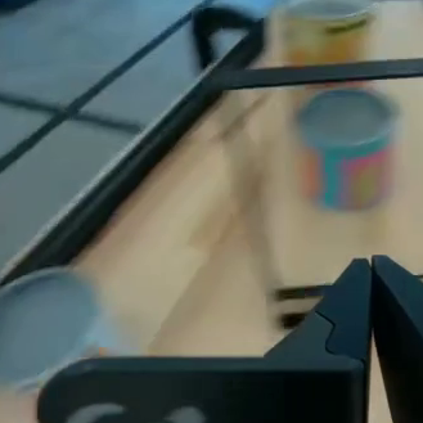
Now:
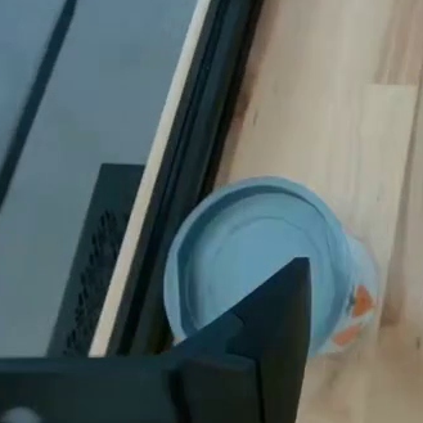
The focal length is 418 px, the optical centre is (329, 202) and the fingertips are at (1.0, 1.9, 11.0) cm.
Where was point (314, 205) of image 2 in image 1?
[87, 294]
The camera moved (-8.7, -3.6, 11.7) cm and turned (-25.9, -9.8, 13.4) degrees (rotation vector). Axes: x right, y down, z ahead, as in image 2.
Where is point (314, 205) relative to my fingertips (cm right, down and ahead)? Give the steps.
In image 1: (87, 294)
Lens distortion: small
Corrected for the turn = (87, 294) rotated by (25.9, 9.8, -13.4) degrees = (182, 145)
Parallax in x = 182 - 314 = -132 px
Pixels from centre = 182 - 329 = -147 px
Depth = (focal length * move right - pixels from centre * move ahead) / parallax = (418 * (-8.7) - (-147) * 11.7) / (-132) = (-3636.6 - (-1719.9)) / (-132) = -1916.7 / (-132) = 14.5 cm
Right of the camera = (x - centre x) * depth / focal length = (314 - 329) * 14.5 / 418 = -0.5 cm
Down from the camera = (y - centre y) * depth / focal length = (205 - 202) * 14.5 / 418 = 0.1 cm
From the fingertips = (right, down, depth) - fingertips = (-0.5, 0.1, 14.5) - (1.0, 1.9, 11.0) = (-1.5, -1.8, 3.5) cm
Would closing now pinch that exact spot? no
